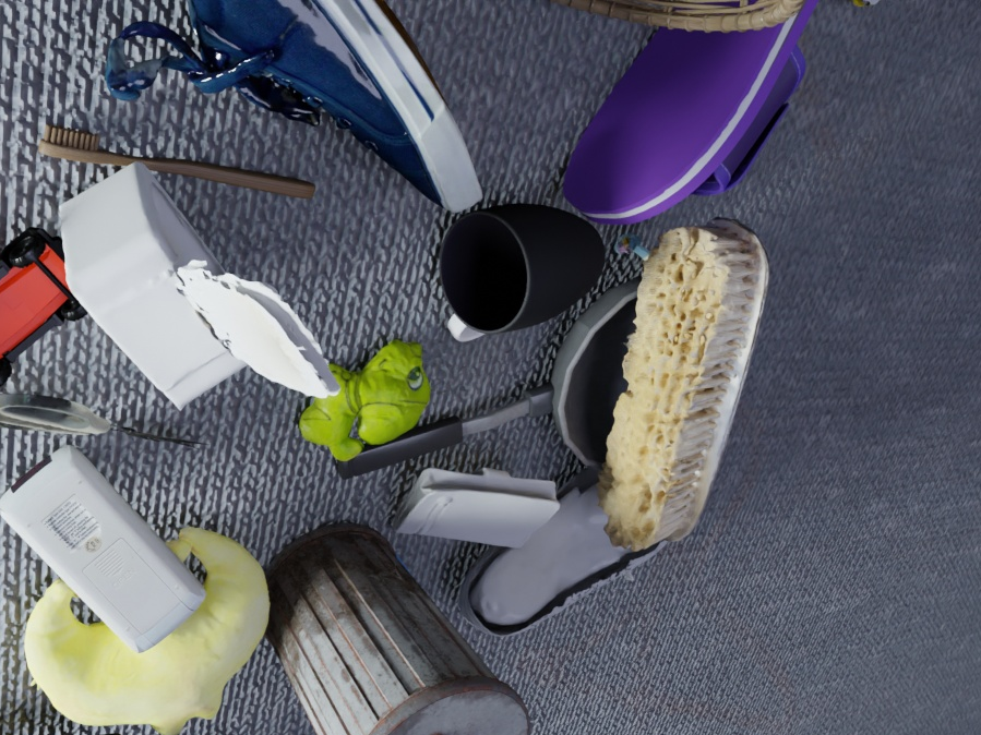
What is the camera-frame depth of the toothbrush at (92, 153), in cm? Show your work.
Edge pixels: (39, 139), (315, 193)
Physical span across the view ≈ 16.1 cm
Apparent span = √((315 − 39)² + (193 − 139)²) = 281 px
Focal length ≈ 1000 px
Depth = focal length × physical span ÷ apparent span = 1000 × 16.1 ÷ 281 = 57.3 cm
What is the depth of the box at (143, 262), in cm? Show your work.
Edge pixels: (81, 192), (220, 384)
Physical span across the view ≈ 12.3 cm
Apparent span = √((220 − 81)² + (384 − 192)²) = 237 px
Depth = focal length × physical span ÷ apparent span = 1000 × 12.3 ÷ 237 = 51.9 cm
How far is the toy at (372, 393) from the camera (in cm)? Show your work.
Edge pixels: (298, 427), (428, 379)
Physical span across the view ≈ 9.7 cm
Apparent span = √((428 − 298)² + (427 − 379)²) = 139 px
Depth = focal length × physical span ÷ apparent span = 1000 × 9.7 ÷ 139 = 69.8 cm
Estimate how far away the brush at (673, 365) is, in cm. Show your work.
Edge pixels: (715, 219), (648, 548)
Physical span across the view ≈ 25.3 cm
Apparent span = √((715 − 648)² + (548 − 219)²) = 336 px
Depth = focal length × physical span ÷ apparent span = 1000 × 25.3 ÷ 336 = 75.3 cm
